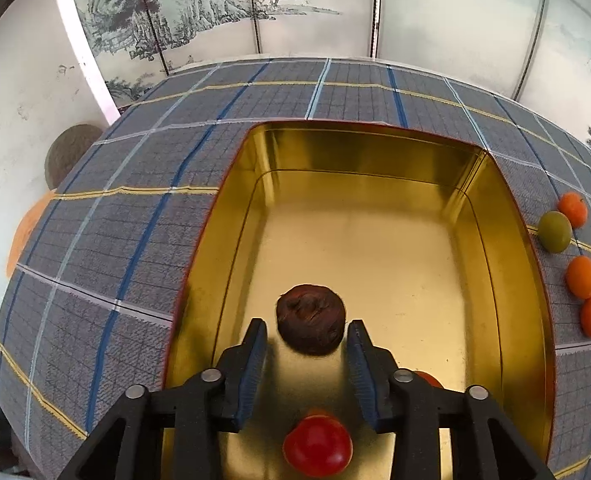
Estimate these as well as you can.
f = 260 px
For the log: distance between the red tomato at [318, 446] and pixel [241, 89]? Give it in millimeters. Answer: The distance separating the red tomato at [318, 446] and pixel [241, 89] is roughly 387 mm.
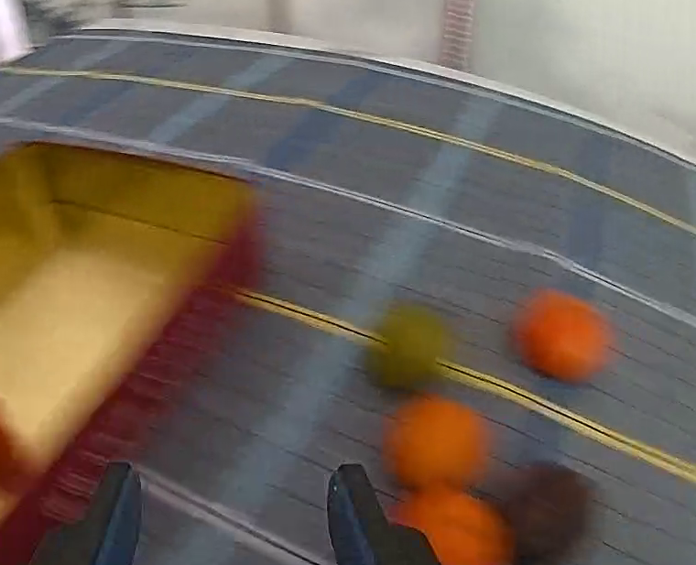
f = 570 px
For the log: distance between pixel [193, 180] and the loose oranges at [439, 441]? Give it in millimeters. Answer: The distance separating pixel [193, 180] and the loose oranges at [439, 441] is roughly 179 mm.
